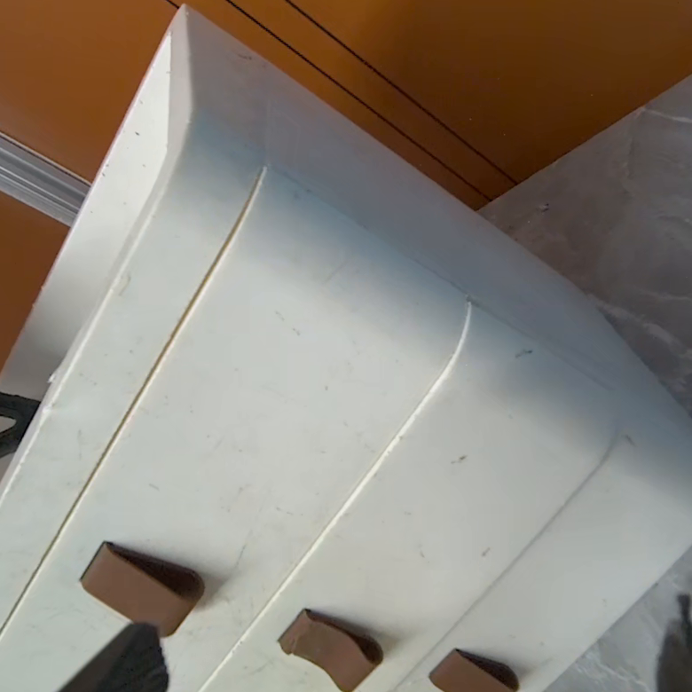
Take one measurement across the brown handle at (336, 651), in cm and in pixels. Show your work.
Actual span: about 3.6 cm
Edges: (293, 622), (369, 673)
Span in the image = sqrt((369 - 293)^2 + (673 - 622)^2) = 92 px
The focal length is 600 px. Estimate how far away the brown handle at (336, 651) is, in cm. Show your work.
Depth = focal length * actual span / span in the image = 600 * 3.6 / 92 = 23.5 cm
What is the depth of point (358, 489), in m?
0.203
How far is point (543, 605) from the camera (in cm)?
25.4
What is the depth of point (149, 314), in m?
0.164
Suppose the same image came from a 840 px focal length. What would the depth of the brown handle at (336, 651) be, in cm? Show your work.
Depth = focal length * actual span / span in the image = 840 * 3.6 / 92 = 32.9 cm
